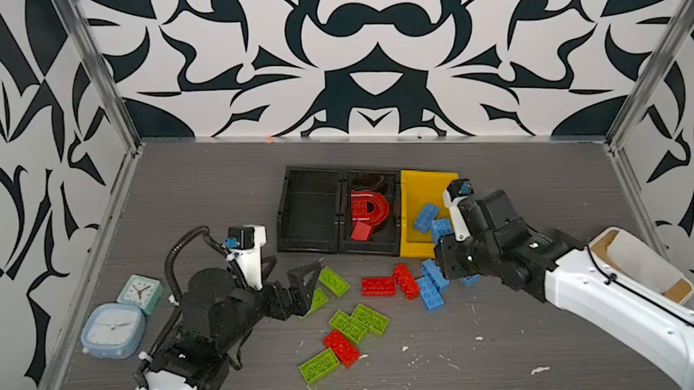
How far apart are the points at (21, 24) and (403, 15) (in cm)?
69.6
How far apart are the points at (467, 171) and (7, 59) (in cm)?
94.6
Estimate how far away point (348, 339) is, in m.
0.91
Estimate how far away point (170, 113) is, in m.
1.23
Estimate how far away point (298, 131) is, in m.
1.26
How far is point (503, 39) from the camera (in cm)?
108.5
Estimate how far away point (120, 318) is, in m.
0.92
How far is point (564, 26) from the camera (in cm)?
105.9
